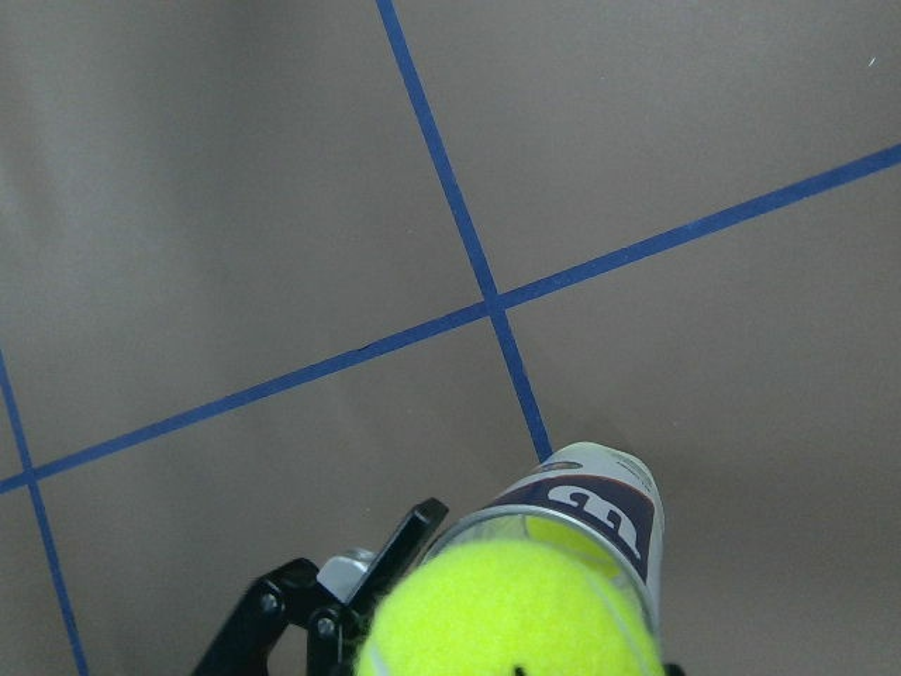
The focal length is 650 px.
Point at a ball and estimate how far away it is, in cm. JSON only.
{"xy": [496, 606], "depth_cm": 12.3}
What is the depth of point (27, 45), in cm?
51.1
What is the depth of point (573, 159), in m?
0.393
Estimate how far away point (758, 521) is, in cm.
36.7
